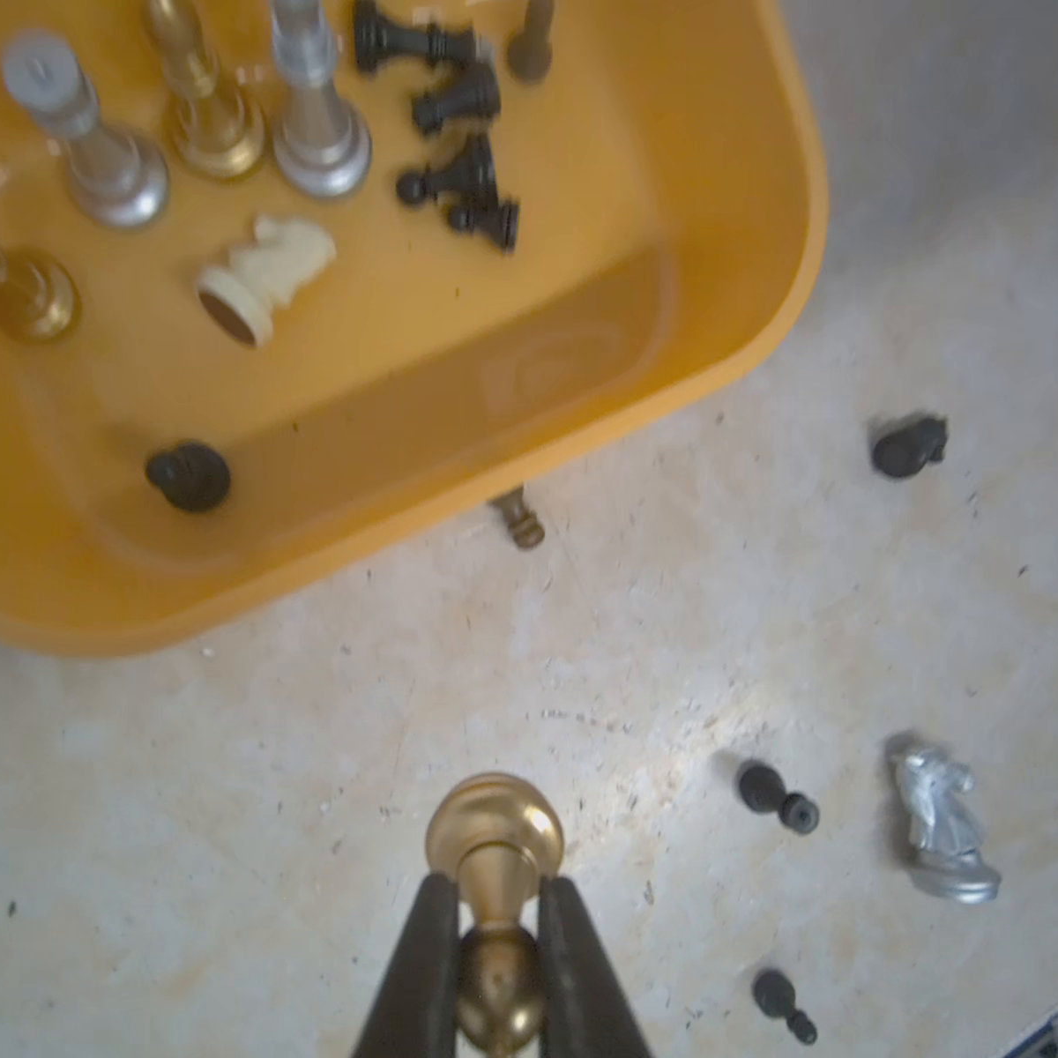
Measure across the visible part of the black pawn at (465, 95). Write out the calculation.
Physical span ~ 3.0 cm
Edge pixels: (411, 112), (499, 86)
Span in the image = sqrt((499 - 411)**2 + (112 - 86)**2) = 92 px
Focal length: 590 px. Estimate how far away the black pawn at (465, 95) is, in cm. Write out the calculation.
Distance from the camera = focal length * physical span / span in the image = 590 * 3.0 / 92 = 19.2 cm
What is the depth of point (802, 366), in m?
0.225
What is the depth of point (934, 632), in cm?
23.6
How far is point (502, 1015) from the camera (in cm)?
7.7
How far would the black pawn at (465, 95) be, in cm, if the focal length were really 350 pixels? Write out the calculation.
Distance from the camera = focal length * physical span / span in the image = 350 * 3.0 / 92 = 11.4 cm
